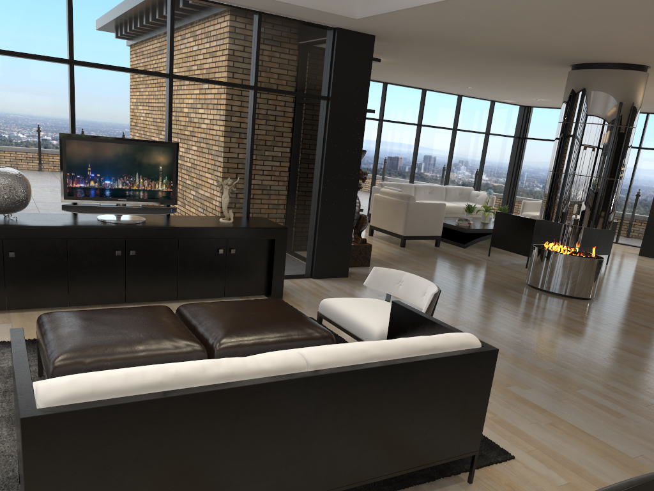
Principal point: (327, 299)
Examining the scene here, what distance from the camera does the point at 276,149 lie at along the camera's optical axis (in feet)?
19.9

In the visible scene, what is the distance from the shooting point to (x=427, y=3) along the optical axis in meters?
4.54

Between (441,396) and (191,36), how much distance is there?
4.39 m

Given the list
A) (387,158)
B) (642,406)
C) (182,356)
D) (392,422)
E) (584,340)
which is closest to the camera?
(392,422)

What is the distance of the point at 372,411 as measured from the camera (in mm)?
2411

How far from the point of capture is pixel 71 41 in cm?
481

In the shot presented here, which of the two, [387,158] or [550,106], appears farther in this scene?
[550,106]

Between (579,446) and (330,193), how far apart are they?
3984 mm

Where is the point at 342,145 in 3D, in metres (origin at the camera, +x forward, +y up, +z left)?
(6.35, 1.73, -0.18)

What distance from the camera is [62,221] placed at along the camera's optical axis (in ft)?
15.4

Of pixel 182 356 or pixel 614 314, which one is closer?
pixel 182 356

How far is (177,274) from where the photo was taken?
17.1 ft

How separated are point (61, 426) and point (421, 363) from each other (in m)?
1.44

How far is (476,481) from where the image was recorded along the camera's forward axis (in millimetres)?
2942

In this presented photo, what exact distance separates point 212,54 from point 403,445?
4.44 m

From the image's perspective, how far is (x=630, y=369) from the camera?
4.80 metres

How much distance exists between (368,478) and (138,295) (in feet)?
10.8

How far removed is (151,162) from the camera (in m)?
5.01

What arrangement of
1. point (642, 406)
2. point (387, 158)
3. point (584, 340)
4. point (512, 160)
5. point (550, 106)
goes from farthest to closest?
point (512, 160), point (550, 106), point (387, 158), point (584, 340), point (642, 406)

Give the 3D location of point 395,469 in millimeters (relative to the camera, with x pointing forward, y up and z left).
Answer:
(2592, -781, -313)

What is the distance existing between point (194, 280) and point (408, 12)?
3.06 meters

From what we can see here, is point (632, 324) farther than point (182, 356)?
Yes

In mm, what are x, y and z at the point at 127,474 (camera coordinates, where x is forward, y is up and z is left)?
(1921, -594, 680)
